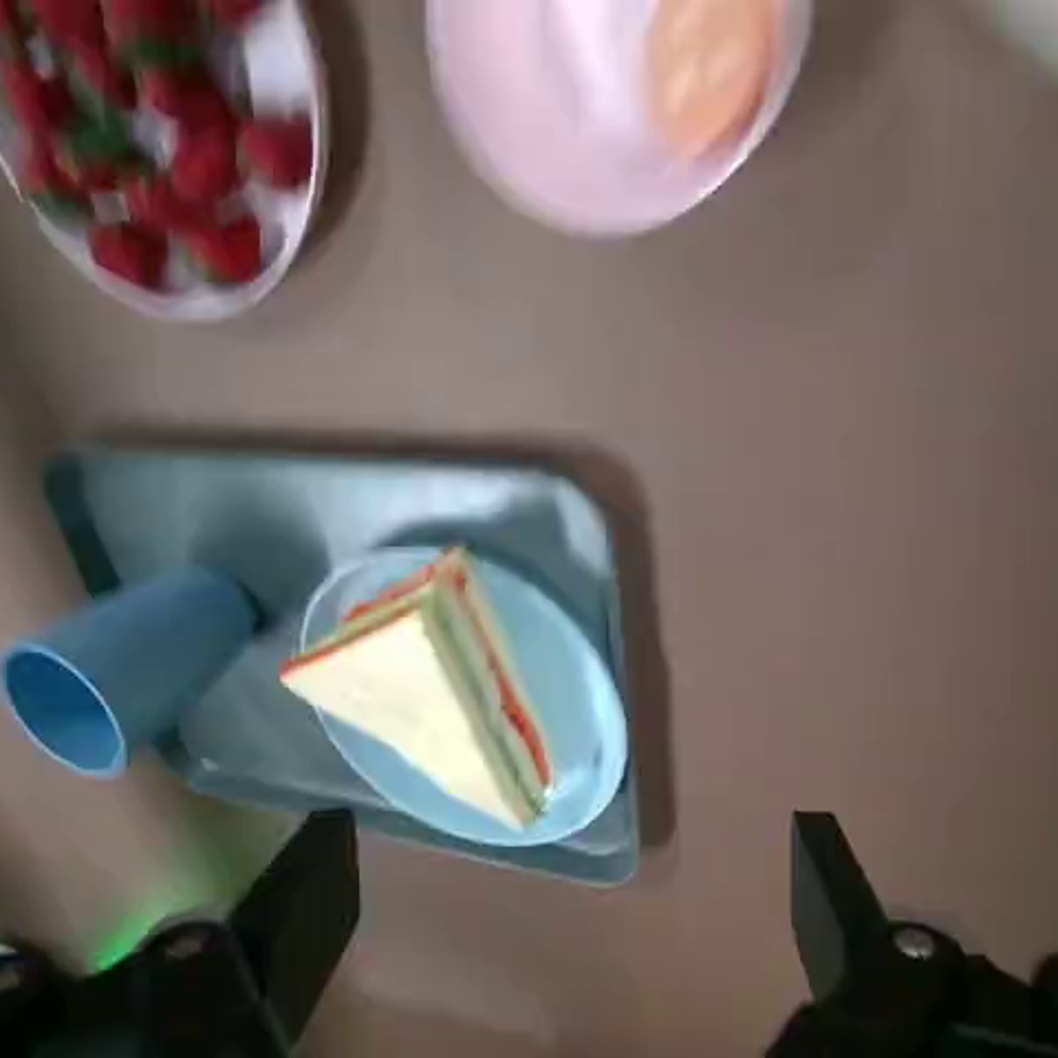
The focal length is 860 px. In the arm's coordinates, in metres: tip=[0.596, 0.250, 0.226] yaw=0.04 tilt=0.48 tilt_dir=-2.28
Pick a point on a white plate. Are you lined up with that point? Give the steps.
White plate: pixel (278, 49)
Going straight down, the gripper lands at: (790, 434)
Offset right in the image ≈ -0.210 m
Offset up in the image ≈ 0.143 m
Image right, in the arm's axes = (cos(yaw), sin(yaw)) = (cos(0.04), sin(0.04)) = (0.999, 0.040)
Image up, in the arm's axes = (-sin(yaw), cos(yaw)) = (-0.040, 0.999)
Move = offset right × image right + offset up × image up = -0.210 × (0.999, 0.040) + 0.143 × (-0.040, 0.999) = (-0.216, 0.134) m
Goal = tip + move = (0.596, 0.250) + (-0.216, 0.134) = (0.380, 0.384) m
Distance to move = √((-0.216)² + 0.134²) = 0.254 m
Lined up (within 0.02 m)? 0.254 ≥ 0.02, so no
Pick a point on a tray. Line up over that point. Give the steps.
Tray: pixel (274, 519)
Going straight down, the gripper lands at: (790, 434)
Offset right in the image ≈ -0.267 m
Offset up in the image ≈ -0.074 m
Image right, in the arm's axes = (cos(yaw), sin(yaw)) = (cos(0.04), sin(0.04)) = (0.999, 0.040)
Image up, in the arm's axes = (-sin(yaw), cos(yaw)) = (-0.040, 0.999)
Move = offset right × image right + offset up × image up = -0.267 × (0.999, 0.040) + (-0.074) × (-0.040, 0.999) = (-0.264, -0.085) m
Goal = tip + move = (0.596, 0.250) + (-0.264, -0.085) = (0.332, 0.165) m
Distance to move = √((-0.264)² + (-0.085)²) = 0.277 m
Lined up already (within 0.02 m)? 0.277 ≥ 0.02, so no
